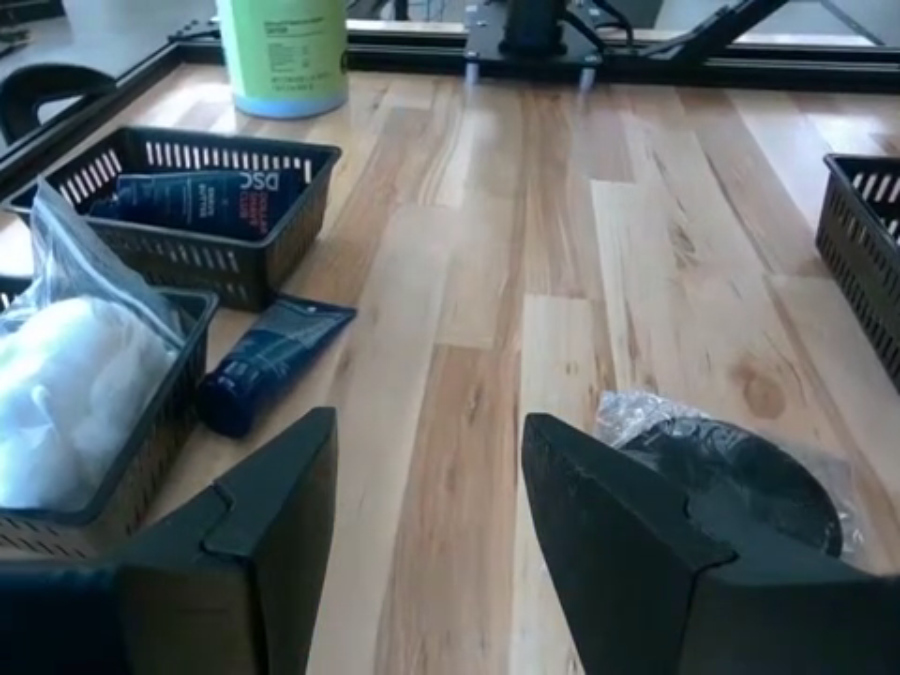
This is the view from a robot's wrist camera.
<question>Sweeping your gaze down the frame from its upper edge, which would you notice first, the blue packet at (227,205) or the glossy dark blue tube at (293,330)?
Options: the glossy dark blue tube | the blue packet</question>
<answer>the blue packet</answer>
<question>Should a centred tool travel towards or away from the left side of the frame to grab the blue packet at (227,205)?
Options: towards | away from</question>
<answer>towards</answer>
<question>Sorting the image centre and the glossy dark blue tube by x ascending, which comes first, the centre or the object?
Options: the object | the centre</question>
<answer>the object</answer>
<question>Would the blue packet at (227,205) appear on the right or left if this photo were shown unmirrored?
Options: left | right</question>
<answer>left</answer>
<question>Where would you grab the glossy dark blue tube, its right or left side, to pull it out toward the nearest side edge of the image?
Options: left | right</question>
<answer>left</answer>
